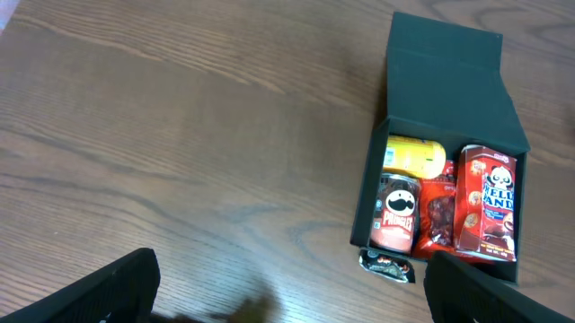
Say the depth of the red biscuit pack near (486, 173). A rough figure will do. Spell it out. -> Thirty-eight centimetres
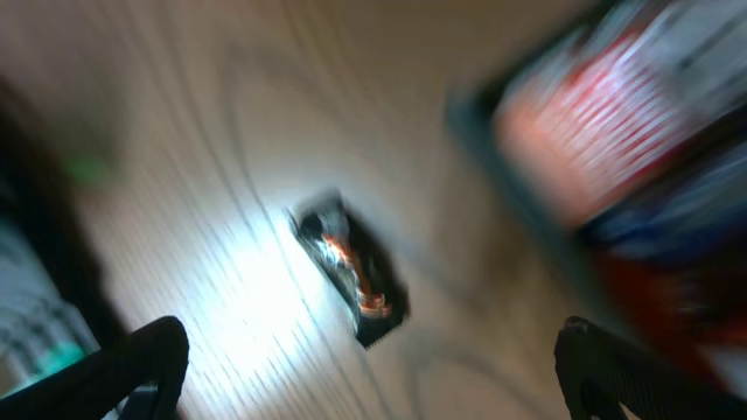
Say the depth of the dark packet. A rough figure will do. Spell it out. -> Twenty centimetres
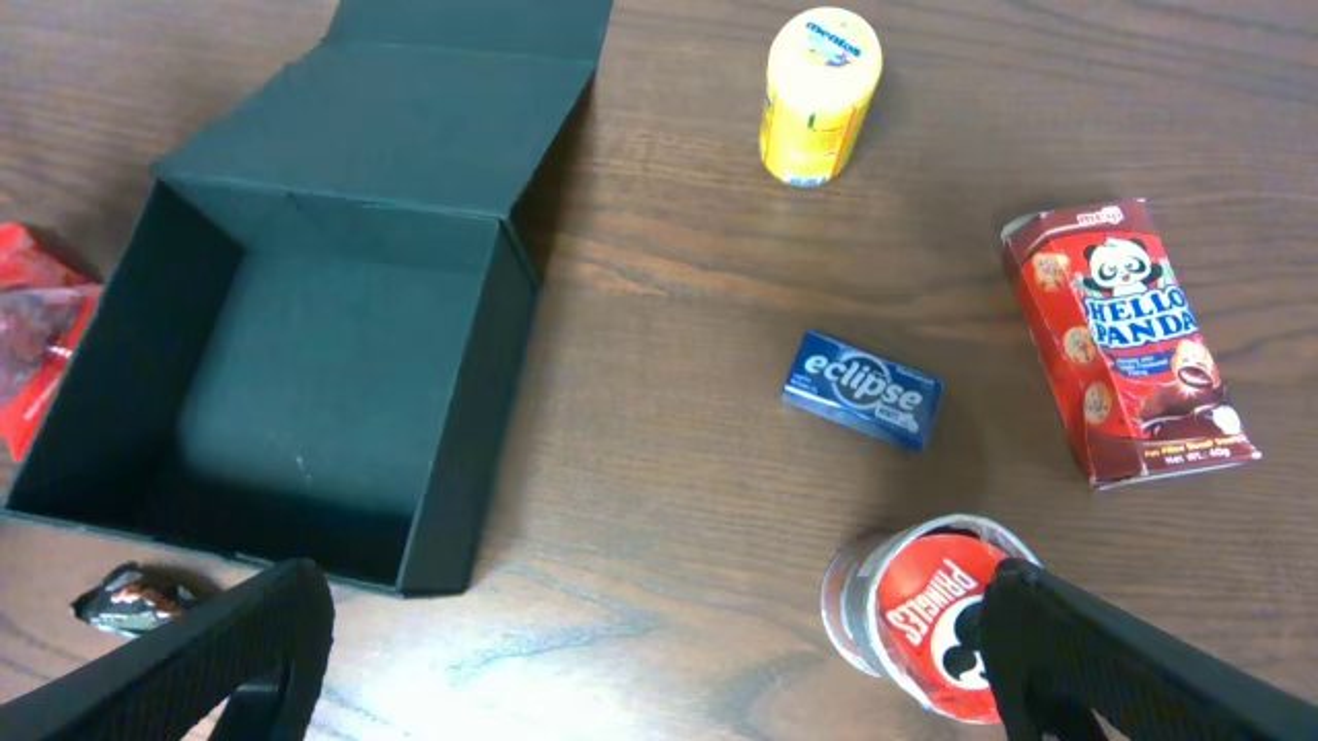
Say the depth of the red biscuit pack near (1150, 420). A rough figure will do. Spell it out. -> Thirty-one centimetres
